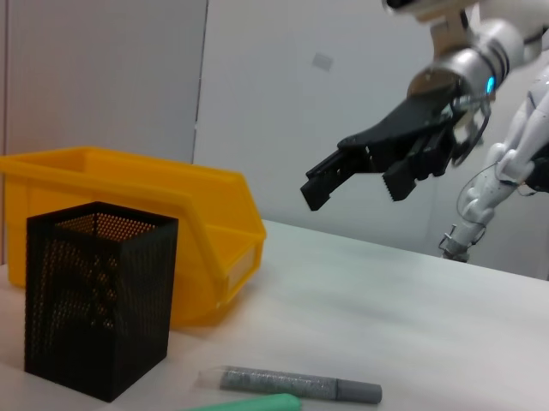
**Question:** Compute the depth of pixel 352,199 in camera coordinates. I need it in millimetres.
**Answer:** about 846mm

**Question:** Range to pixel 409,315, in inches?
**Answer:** about 21.5in

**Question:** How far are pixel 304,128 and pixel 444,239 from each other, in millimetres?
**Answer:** about 1386mm

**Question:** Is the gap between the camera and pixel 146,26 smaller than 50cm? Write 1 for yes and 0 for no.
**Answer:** 0

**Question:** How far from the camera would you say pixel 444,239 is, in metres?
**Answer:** about 2.053m

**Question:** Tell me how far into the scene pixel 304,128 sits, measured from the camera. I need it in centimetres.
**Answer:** about 84.4cm

